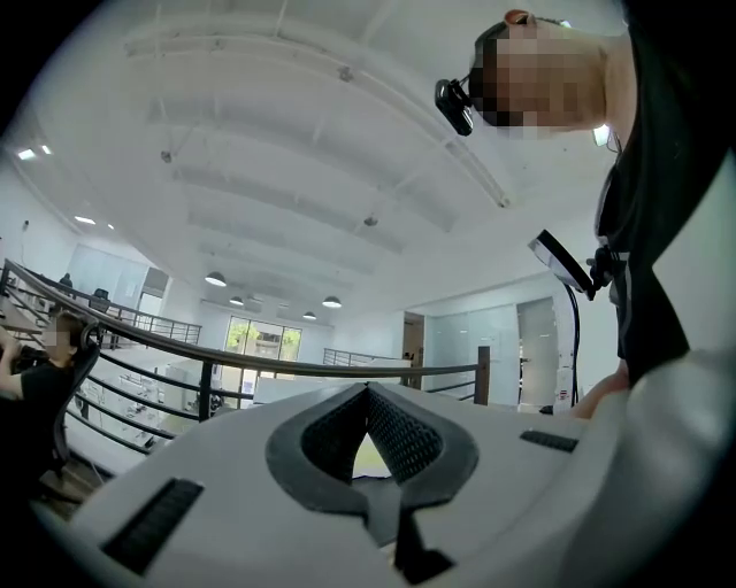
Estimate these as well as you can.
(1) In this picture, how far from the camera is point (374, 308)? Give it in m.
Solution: 5.252
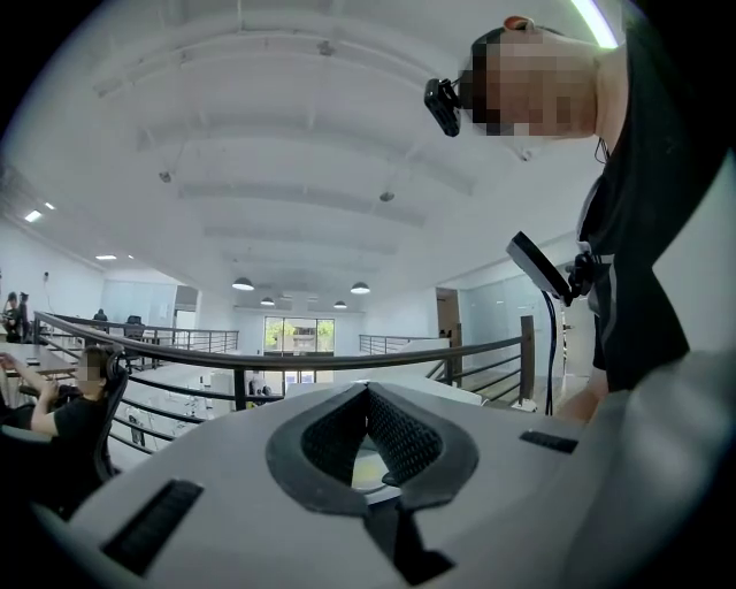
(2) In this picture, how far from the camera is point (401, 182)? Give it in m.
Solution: 2.983
